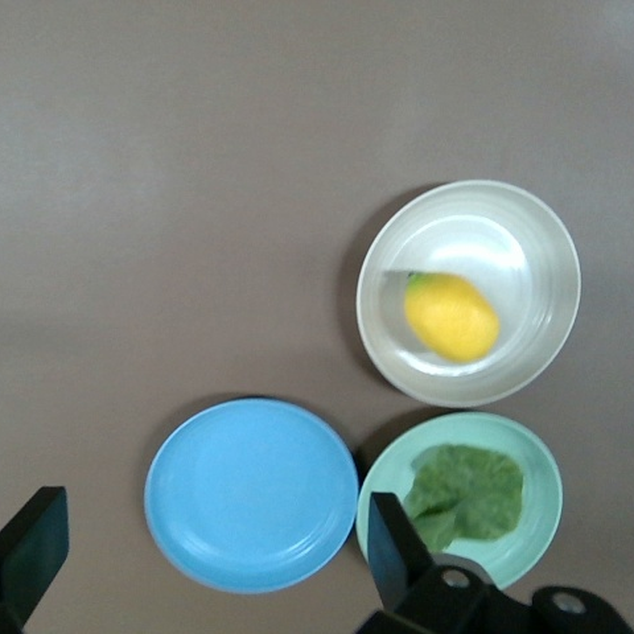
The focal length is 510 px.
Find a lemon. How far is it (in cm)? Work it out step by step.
Position in the image: (451, 316)
Opposite edges: (410, 276), (487, 353)
Size in pixels = sqrt((487 - 410)^2 + (353 - 276)^2) = 109 px
Physical size ≈ 8.9 cm
Distance = focal length * physical size / size in pixels = 510 * 8.9 / 109 = 41.6 cm
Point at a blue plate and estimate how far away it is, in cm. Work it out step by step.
Position in the image: (251, 492)
Opposite edges: (145, 495), (357, 495)
Size in pixels = 357 - 145 = 212 px
Physical size ≈ 19.9 cm
Distance = focal length * physical size / size in pixels = 510 * 19.9 / 212 = 47.9 cm
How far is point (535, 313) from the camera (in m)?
0.461
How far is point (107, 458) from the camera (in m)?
0.489
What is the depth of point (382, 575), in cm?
13.4
